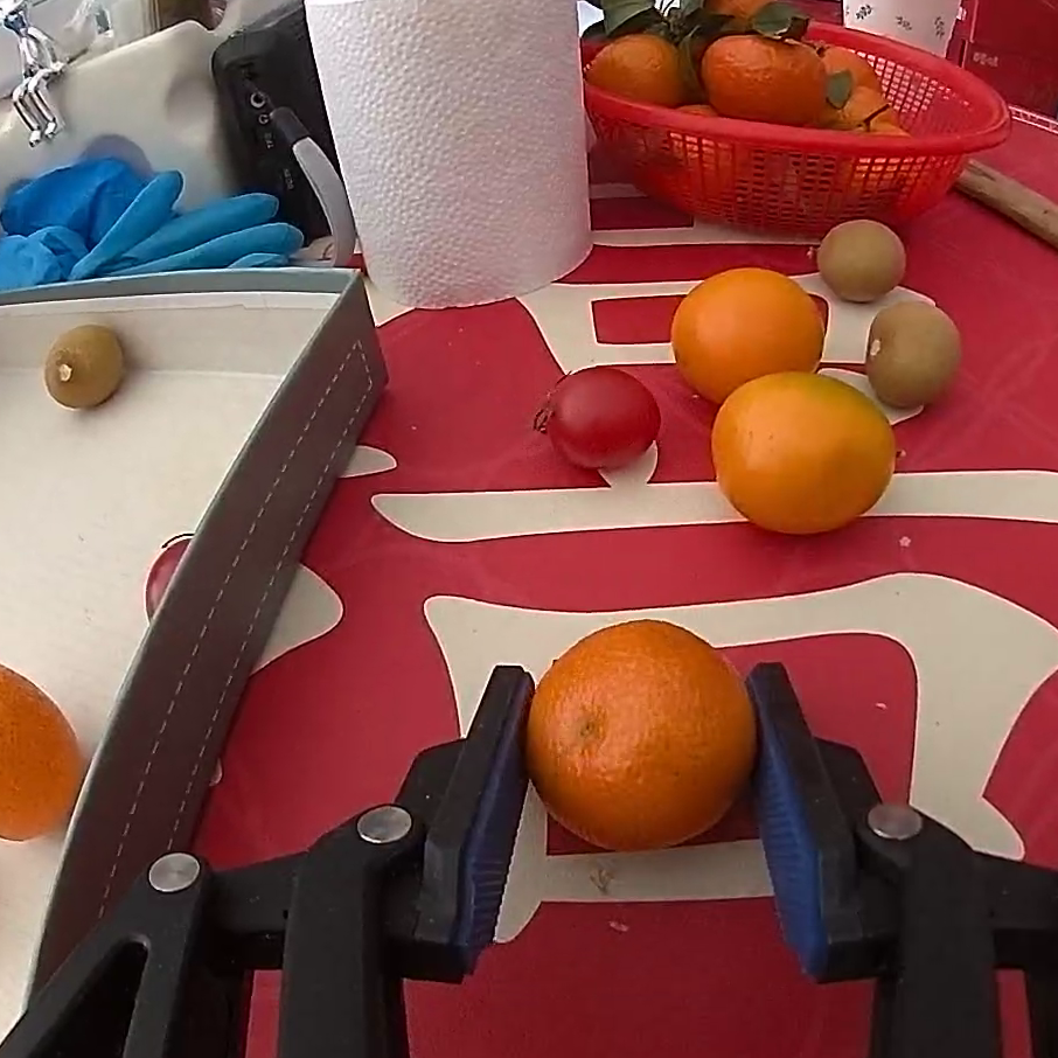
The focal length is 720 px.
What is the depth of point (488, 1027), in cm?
9.1
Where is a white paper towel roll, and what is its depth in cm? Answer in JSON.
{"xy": [452, 122], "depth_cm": 16.3}
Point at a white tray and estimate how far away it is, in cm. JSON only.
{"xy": [70, 519], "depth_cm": 15.2}
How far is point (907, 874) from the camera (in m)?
0.068
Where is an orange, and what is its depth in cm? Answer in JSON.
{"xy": [642, 735], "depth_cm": 9.5}
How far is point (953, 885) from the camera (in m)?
0.065
